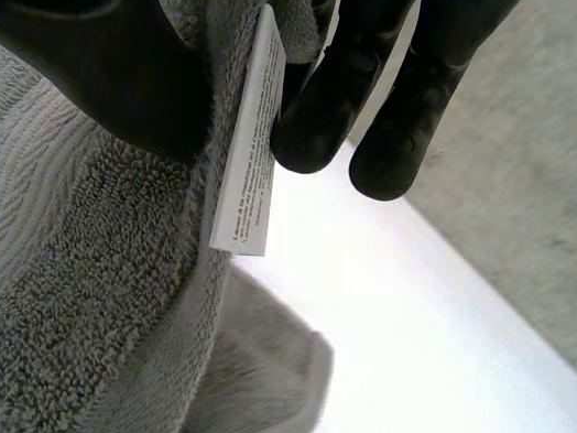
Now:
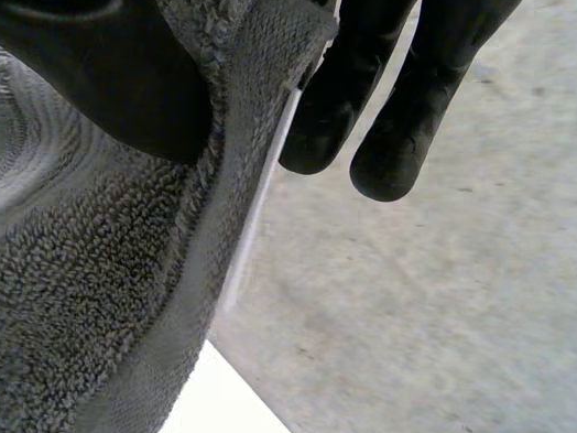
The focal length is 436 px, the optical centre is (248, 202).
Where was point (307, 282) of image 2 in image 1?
[571, 163]
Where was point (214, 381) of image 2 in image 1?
[456, 267]
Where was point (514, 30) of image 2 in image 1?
out of view
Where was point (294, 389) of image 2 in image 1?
[545, 286]
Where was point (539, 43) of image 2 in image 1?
out of view
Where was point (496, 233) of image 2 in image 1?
out of view
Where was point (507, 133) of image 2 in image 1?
out of view
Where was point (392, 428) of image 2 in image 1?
out of view
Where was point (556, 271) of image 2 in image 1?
out of view
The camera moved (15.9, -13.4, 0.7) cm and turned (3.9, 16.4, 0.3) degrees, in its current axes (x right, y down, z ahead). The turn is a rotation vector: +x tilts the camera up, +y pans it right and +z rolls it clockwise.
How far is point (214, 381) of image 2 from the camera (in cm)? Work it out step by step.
In image 1: (456, 267)
Lens distortion: small
Without the rotation = (456, 267) rotated by (-3.9, -16.4, -0.3) degrees = (320, 290)
Disparity in x = 320 - 214 = 106 px
Pixels from centre = 320 - 248 = 72 px
Depth = (focal length × move right - pixels from centre × move ahead) / disparity = (436 × 15.9 - 72 × 0.7) / 106 = (6932.4 - 50.4) / 106 = 6882 / 106 = 64.9 cm
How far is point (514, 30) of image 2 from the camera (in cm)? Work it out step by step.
In image 1: out of view, so can't triangulate
Depth ≈ 56.4 cm
